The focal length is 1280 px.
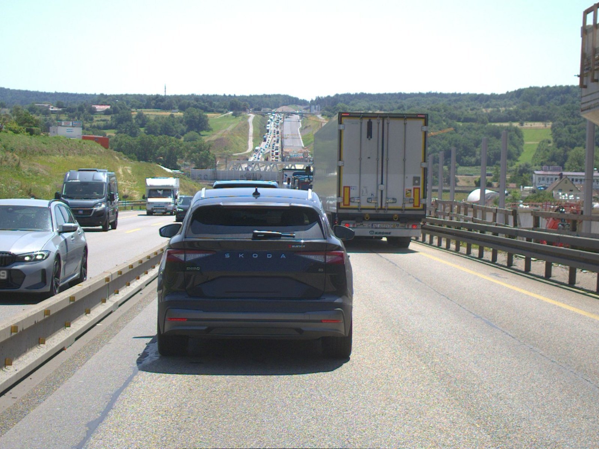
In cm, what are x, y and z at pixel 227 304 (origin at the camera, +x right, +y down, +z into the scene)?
(-62, 68, 1093)

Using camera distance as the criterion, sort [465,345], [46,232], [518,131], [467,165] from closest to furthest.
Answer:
1. [465,345]
2. [46,232]
3. [518,131]
4. [467,165]

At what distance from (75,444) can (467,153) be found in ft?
207

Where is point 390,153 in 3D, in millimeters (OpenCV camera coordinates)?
(2619, -2028, 36854)

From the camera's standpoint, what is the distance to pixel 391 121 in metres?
36.8

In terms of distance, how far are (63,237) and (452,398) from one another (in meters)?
10.3

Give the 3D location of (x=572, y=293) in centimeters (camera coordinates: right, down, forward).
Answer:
(456, 114, 2151)

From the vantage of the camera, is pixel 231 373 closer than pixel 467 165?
Yes

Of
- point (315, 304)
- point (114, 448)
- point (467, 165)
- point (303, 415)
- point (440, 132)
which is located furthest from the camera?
point (467, 165)

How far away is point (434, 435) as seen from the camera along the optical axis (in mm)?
8415

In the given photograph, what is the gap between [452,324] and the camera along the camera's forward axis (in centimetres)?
1589

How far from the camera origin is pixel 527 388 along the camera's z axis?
34.7 feet

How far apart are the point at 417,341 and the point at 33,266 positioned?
6765mm

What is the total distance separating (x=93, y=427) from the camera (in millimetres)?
8565

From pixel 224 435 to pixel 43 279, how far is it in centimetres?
1066

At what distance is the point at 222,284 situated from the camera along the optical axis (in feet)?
35.9

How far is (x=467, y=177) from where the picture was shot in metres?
70.1

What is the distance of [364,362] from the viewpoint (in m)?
12.1

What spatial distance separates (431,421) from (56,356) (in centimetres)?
397

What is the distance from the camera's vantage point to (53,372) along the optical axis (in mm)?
11038

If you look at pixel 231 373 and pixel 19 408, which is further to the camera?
pixel 231 373

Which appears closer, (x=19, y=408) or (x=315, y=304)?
(x=19, y=408)

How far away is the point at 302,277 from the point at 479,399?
188 centimetres
